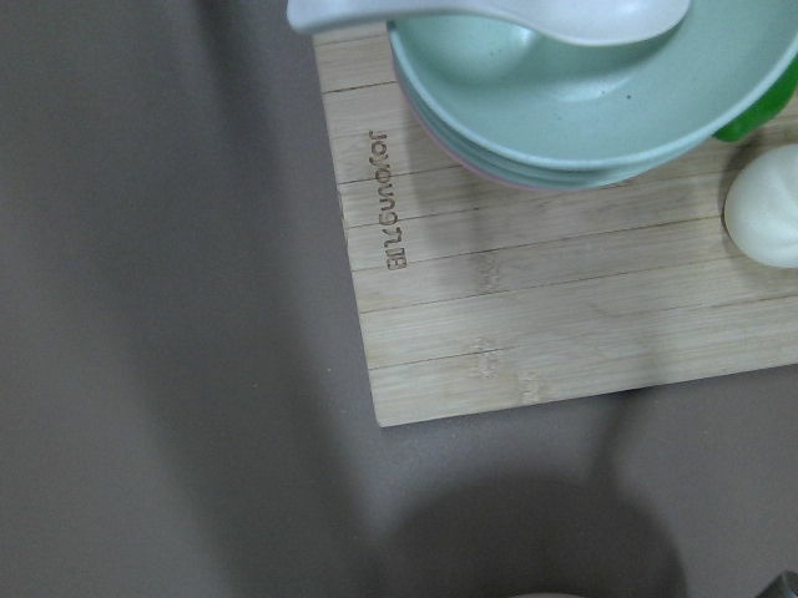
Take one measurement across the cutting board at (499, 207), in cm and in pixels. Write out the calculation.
Physical size ≈ 20.0 cm
Edge pixels: (346, 230), (735, 174)
Apparent size = sqrt((735 - 346)^2 + (230 - 174)^2) = 393 px
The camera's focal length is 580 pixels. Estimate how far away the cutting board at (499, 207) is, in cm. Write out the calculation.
Depth = focal length * physical size / apparent size = 580 * 20.0 / 393 = 29.5 cm
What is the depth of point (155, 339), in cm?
31.9
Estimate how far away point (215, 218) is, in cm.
31.0
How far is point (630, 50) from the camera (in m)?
0.22
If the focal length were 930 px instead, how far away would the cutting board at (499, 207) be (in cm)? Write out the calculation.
Depth = focal length * physical size / apparent size = 930 * 20.0 / 393 = 47.3 cm
